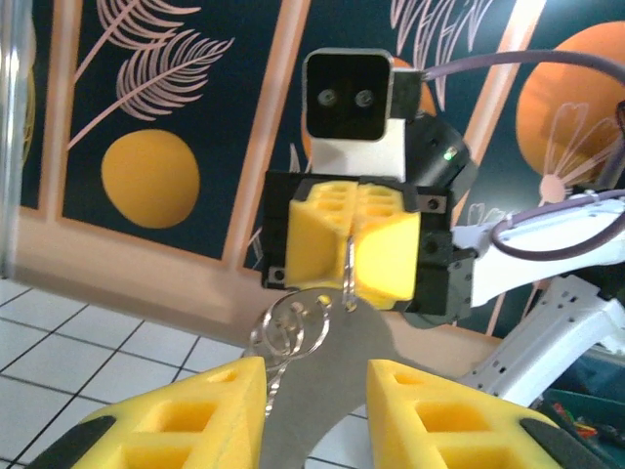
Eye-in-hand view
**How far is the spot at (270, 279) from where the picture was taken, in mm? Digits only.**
213

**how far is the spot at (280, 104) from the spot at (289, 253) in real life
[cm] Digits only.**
55.1

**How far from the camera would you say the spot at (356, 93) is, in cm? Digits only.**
18.7

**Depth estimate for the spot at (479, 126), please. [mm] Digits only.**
647

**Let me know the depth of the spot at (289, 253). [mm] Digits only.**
147

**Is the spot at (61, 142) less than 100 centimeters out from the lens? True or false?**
true

